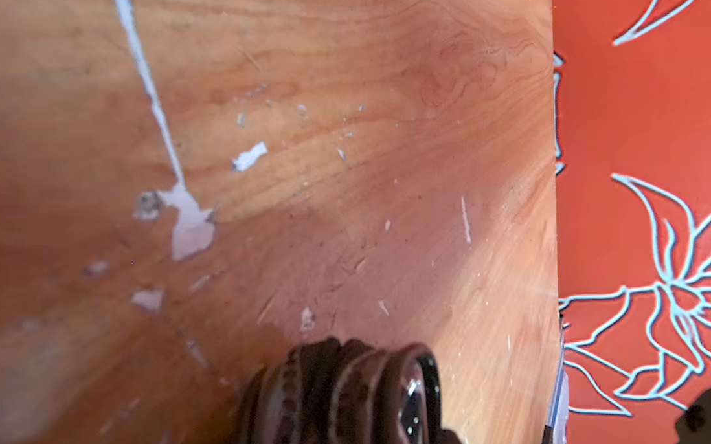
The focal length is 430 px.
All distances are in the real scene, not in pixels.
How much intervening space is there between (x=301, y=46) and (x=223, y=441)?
8.0 centimetres

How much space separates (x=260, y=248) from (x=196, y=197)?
19 mm

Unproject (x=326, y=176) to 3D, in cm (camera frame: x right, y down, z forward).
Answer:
(-0.7, -1.1, 11.1)

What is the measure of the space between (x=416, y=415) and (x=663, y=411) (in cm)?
76.2

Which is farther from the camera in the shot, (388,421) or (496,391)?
(496,391)

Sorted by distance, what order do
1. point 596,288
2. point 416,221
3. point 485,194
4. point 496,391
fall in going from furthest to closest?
1. point 596,288
2. point 496,391
3. point 485,194
4. point 416,221

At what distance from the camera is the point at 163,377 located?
0.072m

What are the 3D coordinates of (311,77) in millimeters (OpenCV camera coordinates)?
(-11, -32, 103)

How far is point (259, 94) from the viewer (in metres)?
0.088

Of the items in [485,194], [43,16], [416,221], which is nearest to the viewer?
[43,16]

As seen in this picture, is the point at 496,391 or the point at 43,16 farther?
the point at 496,391

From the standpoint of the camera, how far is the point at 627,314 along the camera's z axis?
654 millimetres

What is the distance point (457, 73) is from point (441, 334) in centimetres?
10.9

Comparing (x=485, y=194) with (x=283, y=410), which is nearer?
(x=283, y=410)

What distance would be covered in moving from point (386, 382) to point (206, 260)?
1.55 inches

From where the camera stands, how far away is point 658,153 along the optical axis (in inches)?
22.76

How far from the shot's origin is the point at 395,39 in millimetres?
141

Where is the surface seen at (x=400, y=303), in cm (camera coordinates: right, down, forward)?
(1.5, 2.6, 15.2)

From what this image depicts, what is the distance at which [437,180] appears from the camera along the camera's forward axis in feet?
0.586

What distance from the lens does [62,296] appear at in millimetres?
58

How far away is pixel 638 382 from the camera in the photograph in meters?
0.673

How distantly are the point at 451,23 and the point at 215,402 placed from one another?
0.168 meters

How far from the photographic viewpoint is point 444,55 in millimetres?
181
